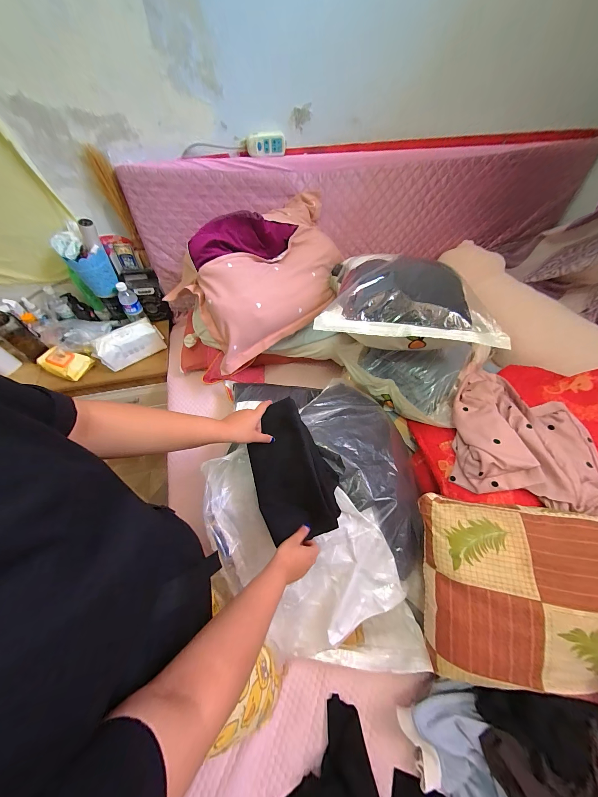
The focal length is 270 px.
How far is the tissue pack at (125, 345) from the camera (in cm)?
103.6
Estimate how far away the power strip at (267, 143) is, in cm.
84.5
